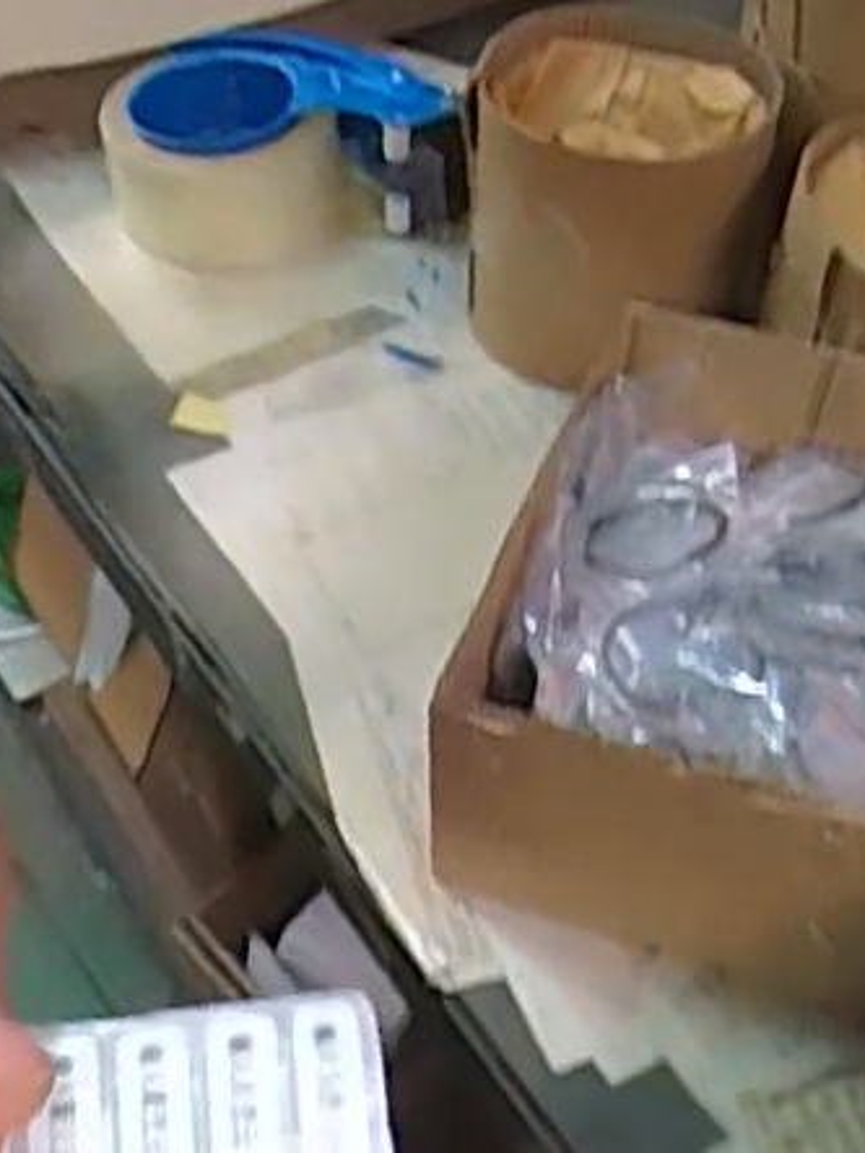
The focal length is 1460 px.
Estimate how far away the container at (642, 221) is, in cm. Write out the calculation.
Edge pixels: (578, 4), (575, 390)
Real span: about 16.5 cm
Span in the image = sqrt((578 - 575)^2 + (390 - 4)^2) = 386 px
Distance from the camera = focal length * real span / span in the image = 1460 * 16.5 / 386 = 62.4 cm
